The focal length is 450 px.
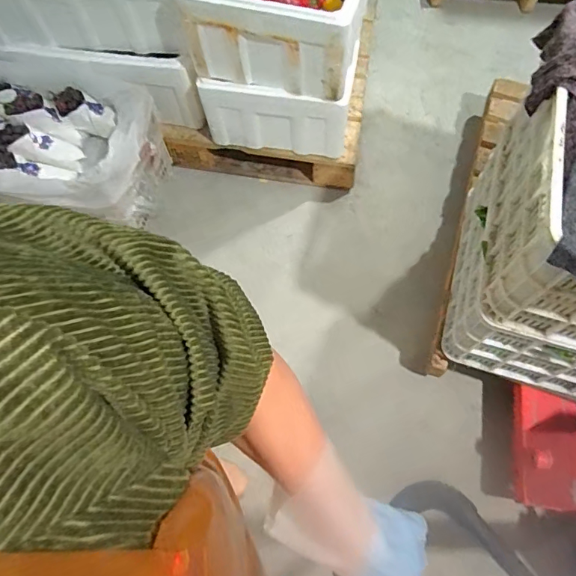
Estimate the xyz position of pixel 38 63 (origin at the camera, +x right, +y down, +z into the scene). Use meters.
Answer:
(-0.725, -0.674, 1.404)

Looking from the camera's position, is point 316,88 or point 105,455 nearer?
point 105,455

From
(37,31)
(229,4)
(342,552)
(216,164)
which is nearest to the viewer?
(342,552)

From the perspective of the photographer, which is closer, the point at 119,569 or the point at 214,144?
the point at 119,569

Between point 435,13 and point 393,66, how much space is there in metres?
0.350

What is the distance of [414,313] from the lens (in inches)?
57.29

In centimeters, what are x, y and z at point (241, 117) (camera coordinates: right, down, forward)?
(-13.9, -55.1, 143.5)

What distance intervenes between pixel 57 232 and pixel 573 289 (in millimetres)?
744

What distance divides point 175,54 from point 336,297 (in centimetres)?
90.5

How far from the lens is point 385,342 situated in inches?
56.10

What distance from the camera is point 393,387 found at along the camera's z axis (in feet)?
4.421

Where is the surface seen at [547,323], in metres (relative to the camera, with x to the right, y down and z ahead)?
(0.527, 0.072, 0.840)

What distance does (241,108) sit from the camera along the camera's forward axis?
4.559ft

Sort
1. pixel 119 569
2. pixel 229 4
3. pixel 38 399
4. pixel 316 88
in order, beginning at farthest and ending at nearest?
pixel 316 88, pixel 229 4, pixel 119 569, pixel 38 399

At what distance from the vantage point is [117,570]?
18.4 centimetres

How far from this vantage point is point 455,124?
1.801 meters

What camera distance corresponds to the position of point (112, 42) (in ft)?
4.579

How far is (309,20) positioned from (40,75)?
2.811ft

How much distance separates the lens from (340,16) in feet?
3.480

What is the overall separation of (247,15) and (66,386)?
1.175 m

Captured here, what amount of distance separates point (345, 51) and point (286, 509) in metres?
1.097

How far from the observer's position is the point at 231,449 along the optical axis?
1298mm
